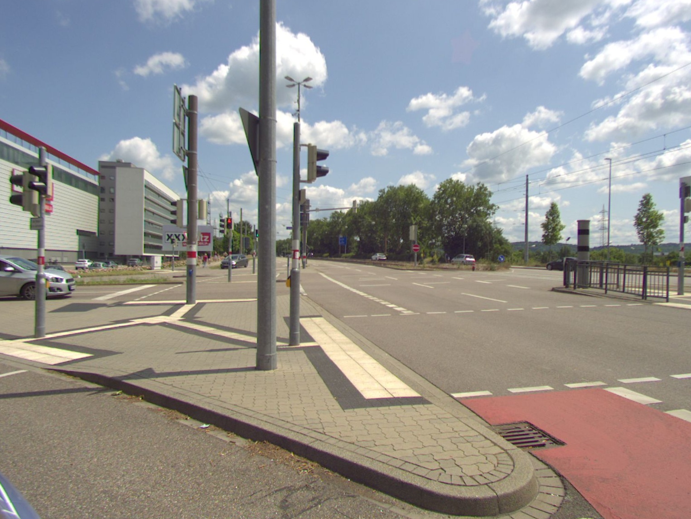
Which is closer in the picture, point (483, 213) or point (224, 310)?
point (224, 310)

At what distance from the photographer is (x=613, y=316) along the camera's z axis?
9908mm

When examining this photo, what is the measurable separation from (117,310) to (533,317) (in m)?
11.1

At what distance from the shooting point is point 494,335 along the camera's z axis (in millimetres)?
7952

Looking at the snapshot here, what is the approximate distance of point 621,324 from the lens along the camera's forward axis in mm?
8860

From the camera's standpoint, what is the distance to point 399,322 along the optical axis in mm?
9787

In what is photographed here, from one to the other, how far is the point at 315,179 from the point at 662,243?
5170cm

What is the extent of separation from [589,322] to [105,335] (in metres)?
9.83

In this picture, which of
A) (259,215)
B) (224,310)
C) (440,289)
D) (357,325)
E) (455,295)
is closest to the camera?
(259,215)

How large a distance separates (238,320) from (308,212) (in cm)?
3088

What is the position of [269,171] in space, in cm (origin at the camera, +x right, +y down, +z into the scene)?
(-93, -106, 560)

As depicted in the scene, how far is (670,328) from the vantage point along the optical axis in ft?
27.6

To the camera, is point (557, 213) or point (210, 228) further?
point (210, 228)

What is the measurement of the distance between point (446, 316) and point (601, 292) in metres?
7.66

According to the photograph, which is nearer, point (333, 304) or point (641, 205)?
point (333, 304)

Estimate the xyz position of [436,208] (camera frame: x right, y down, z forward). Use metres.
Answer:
(15.81, -8.51, 77.73)

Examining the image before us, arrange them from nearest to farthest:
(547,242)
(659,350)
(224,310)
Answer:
(659,350) → (224,310) → (547,242)

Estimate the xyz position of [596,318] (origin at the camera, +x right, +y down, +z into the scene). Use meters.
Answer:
(5.52, 1.26, 9.81)

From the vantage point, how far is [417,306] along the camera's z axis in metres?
12.8

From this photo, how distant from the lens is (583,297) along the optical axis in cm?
1413

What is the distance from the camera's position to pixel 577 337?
25.1ft

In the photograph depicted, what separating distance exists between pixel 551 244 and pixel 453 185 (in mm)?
22686

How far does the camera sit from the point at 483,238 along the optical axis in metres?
73.2
